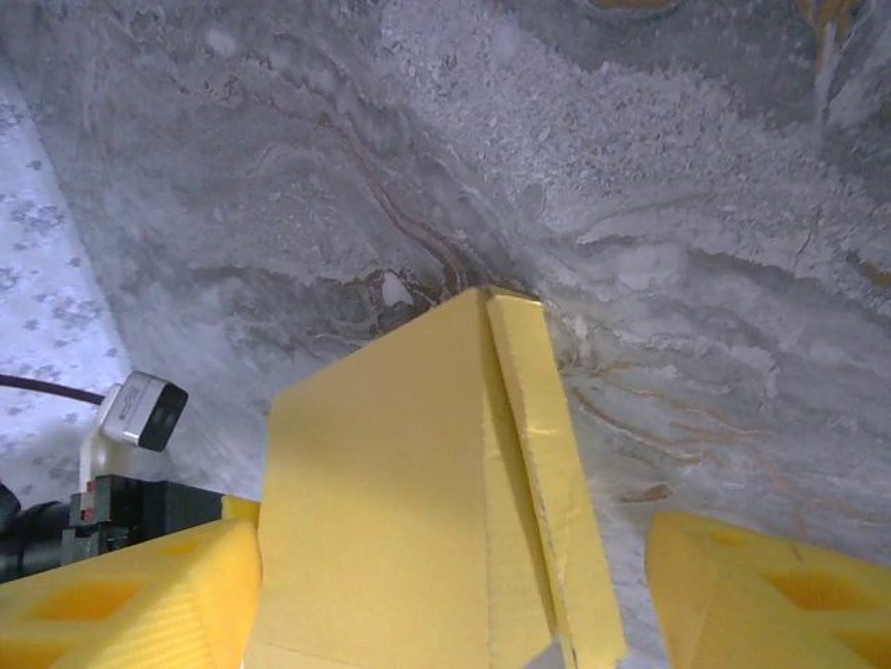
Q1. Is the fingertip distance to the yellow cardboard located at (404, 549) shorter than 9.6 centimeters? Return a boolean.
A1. False

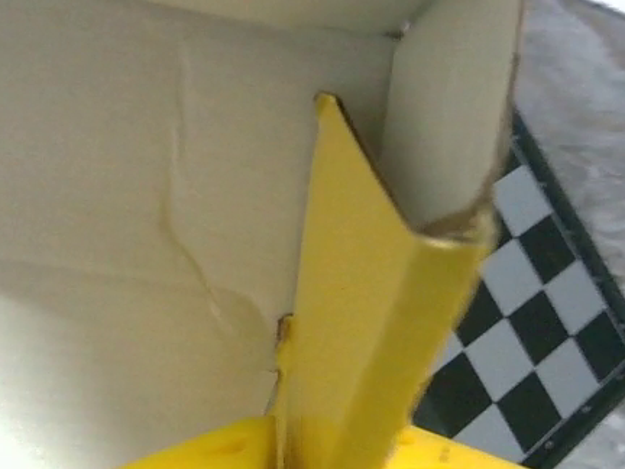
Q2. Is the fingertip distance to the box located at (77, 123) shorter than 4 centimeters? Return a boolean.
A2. False

